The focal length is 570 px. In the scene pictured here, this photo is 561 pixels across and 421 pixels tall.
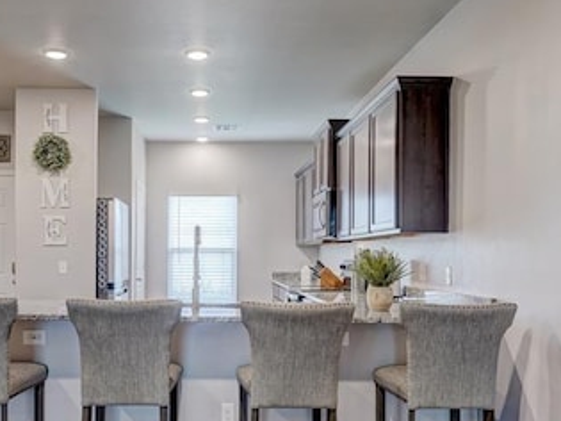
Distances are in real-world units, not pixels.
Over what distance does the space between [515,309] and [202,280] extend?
17.3 ft

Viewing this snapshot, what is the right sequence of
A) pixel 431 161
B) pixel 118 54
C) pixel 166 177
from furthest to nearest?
pixel 166 177 > pixel 118 54 > pixel 431 161

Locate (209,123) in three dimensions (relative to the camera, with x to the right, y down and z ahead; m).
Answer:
(-0.83, -0.96, 6.48)

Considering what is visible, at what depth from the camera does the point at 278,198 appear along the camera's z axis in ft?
24.8

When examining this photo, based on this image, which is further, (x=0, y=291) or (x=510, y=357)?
(x=0, y=291)

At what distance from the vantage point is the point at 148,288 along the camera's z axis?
7.18 m

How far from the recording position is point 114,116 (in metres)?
6.01

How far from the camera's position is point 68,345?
9.50ft

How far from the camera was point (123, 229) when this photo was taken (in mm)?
5690

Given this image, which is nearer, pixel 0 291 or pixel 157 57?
pixel 157 57

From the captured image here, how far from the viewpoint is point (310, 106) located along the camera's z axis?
5.83m

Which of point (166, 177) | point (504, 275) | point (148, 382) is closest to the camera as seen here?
point (148, 382)

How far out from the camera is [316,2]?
11.4 feet

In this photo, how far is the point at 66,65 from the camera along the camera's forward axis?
4360 mm

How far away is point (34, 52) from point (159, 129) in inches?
103

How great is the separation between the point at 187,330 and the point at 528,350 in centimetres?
165

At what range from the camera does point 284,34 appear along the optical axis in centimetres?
394

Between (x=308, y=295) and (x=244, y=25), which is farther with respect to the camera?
(x=308, y=295)

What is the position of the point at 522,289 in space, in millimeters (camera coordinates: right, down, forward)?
(1092, 373, 2755)

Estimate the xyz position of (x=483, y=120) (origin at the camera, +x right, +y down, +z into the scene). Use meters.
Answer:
(1.04, -0.46, 3.20)

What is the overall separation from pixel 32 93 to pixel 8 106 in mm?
808

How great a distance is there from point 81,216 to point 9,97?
4.69 feet

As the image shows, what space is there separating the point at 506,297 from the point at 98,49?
3.08 meters
